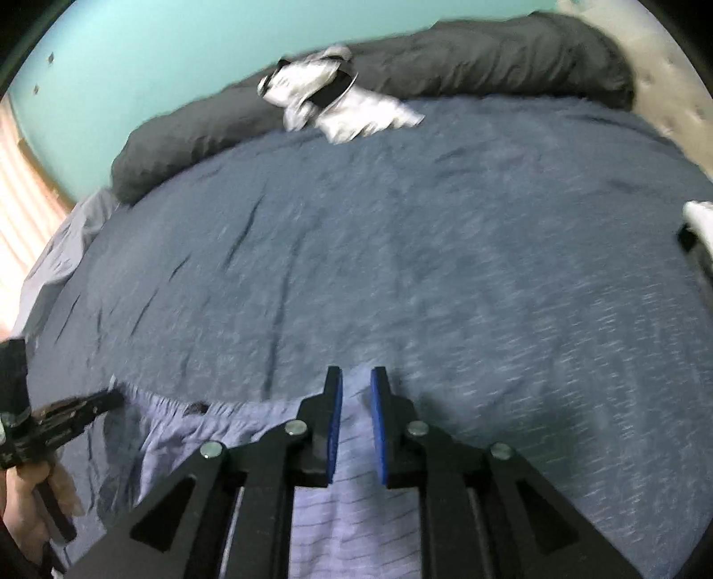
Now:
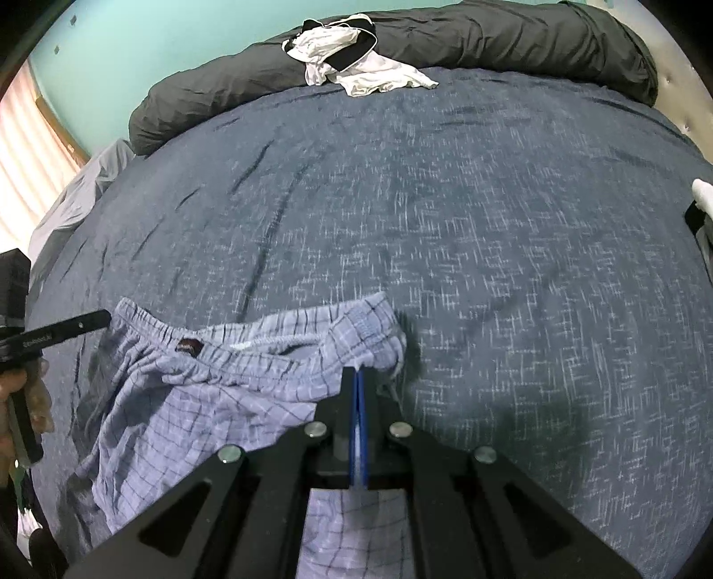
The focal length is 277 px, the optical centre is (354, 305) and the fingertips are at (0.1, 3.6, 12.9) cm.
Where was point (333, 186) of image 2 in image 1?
[333, 263]
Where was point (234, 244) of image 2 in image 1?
[240, 330]
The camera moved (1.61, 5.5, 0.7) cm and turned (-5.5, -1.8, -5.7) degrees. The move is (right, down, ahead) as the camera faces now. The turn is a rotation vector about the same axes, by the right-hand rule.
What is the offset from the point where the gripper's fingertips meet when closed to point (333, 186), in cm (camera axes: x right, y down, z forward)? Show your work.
Same point in image 1: (333, 263)
Lens distortion: too large to triangulate
Depth by eye ≈ 28.6 cm
Right of the camera ≈ -2.4 cm
Down from the camera ≈ -13.2 cm
Offset = (right, down, depth) - fingertips = (-2.4, -13.2, 28.6) - (0.1, 3.6, 12.9) = (-2.5, -16.8, 15.7) cm
Between the fingers? no
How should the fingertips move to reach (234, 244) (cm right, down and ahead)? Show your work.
Same point in image 1: (240, 330)
Lens distortion: too large to triangulate
Depth by eye ≈ 27.7 cm
Right of the camera ≈ -13.1 cm
Down from the camera ≈ -6.6 cm
Offset = (right, down, depth) - fingertips = (-13.1, -6.6, 27.7) - (0.1, 3.6, 12.9) = (-13.2, -10.2, 14.8) cm
Between the fingers? no
